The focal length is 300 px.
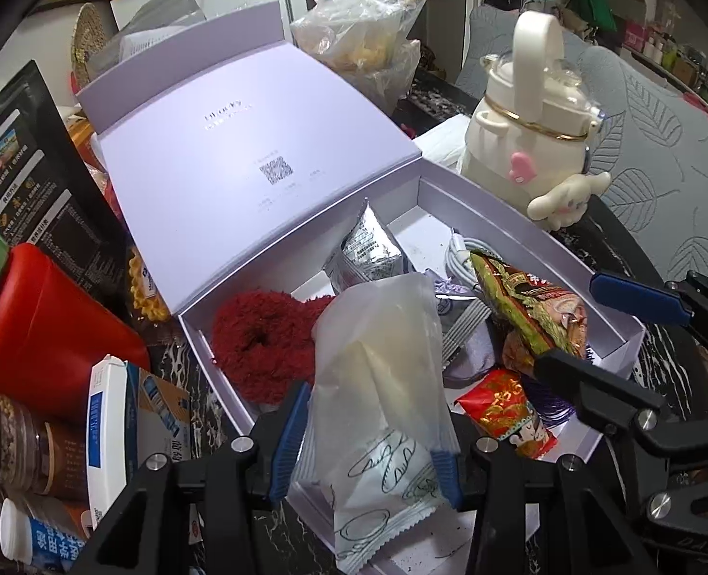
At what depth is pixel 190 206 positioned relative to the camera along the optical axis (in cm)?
17.7

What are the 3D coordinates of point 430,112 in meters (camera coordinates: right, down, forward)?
(0.116, -0.275, 0.394)

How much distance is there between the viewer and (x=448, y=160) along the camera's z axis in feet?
0.90

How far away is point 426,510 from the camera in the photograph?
9.5 cm

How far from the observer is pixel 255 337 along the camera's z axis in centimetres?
15.7

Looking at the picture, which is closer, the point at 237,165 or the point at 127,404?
the point at 127,404

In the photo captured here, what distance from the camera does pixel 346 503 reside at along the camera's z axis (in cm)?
9.4

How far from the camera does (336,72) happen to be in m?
0.28

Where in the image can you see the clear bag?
[382, 370]

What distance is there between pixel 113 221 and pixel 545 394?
0.38 m

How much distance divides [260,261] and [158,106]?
19.6 cm

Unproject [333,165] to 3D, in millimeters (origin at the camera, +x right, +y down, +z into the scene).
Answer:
(-15, -89, 203)

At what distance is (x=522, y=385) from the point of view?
15.7 centimetres

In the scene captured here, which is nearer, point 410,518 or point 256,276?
point 410,518

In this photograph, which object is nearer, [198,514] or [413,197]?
[198,514]

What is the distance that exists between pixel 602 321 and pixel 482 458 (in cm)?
17.2

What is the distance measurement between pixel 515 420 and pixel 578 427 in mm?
54

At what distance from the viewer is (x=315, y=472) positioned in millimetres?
97
